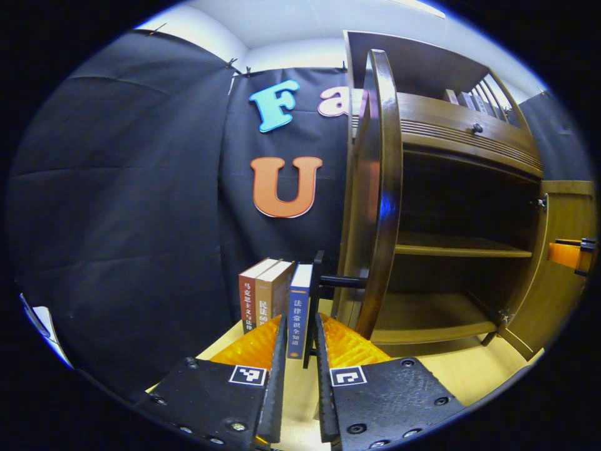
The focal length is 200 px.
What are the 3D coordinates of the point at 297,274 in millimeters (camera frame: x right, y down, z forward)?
(-8, 122, 427)

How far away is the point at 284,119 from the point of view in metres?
0.788

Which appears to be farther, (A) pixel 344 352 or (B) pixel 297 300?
(B) pixel 297 300

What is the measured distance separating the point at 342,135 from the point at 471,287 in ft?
2.983

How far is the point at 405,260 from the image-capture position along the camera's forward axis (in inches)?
23.52

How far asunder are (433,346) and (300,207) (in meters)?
0.755

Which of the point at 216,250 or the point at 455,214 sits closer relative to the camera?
the point at 455,214

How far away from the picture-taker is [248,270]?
0.416m

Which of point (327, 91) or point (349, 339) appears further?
point (327, 91)

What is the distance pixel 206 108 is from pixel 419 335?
1131 mm

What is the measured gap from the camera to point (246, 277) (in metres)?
0.382

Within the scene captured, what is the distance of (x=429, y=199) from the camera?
0.551 meters

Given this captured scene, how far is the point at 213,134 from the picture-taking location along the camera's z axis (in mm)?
690

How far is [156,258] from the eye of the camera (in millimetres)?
542

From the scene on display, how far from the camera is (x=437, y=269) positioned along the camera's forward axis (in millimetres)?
576

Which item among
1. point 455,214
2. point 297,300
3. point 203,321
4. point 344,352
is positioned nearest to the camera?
point 344,352

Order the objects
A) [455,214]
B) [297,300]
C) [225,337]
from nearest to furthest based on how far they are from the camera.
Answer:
1. [297,300]
2. [225,337]
3. [455,214]

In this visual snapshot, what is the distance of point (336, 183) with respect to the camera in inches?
31.10

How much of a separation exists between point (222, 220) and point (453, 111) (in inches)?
35.35

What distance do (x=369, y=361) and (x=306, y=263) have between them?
0.775 metres

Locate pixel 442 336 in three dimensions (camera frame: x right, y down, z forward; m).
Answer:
(0.356, 0.321, 0.336)

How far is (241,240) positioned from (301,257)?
27.7cm

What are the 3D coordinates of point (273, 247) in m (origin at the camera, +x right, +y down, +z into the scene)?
(-0.115, 0.105, 0.849)
